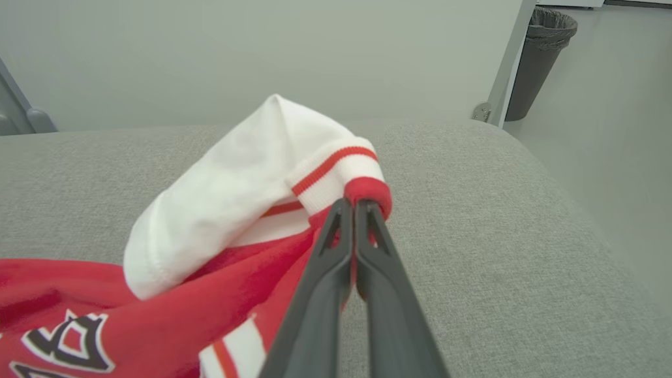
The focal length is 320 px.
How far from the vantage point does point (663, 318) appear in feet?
0.70

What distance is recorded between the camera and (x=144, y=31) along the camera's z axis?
533 millimetres

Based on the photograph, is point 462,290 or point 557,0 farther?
point 557,0

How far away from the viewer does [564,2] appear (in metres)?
2.24

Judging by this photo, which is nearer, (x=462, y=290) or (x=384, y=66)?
(x=462, y=290)

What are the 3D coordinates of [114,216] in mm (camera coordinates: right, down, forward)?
(-168, 21, 245)

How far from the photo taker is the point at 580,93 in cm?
129.7

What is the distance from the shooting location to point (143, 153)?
1.007 feet

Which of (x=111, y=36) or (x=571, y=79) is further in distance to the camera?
(x=571, y=79)

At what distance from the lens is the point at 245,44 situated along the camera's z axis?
0.56 metres

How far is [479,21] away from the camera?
552 mm

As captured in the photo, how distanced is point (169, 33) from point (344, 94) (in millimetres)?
323

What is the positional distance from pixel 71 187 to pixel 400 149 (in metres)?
0.30

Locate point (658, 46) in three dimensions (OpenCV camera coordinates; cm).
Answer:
(188.3, -83.4, 174.9)

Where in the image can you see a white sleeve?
[230,195]

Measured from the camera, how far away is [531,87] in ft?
3.21

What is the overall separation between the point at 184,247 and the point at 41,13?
2.085 feet

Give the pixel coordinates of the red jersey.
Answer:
(55, 286)

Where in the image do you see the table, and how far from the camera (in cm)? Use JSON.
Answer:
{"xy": [479, 241], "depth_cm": 24.9}

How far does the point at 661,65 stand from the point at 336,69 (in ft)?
6.44

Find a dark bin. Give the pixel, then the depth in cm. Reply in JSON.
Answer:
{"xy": [541, 46], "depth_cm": 88.3}
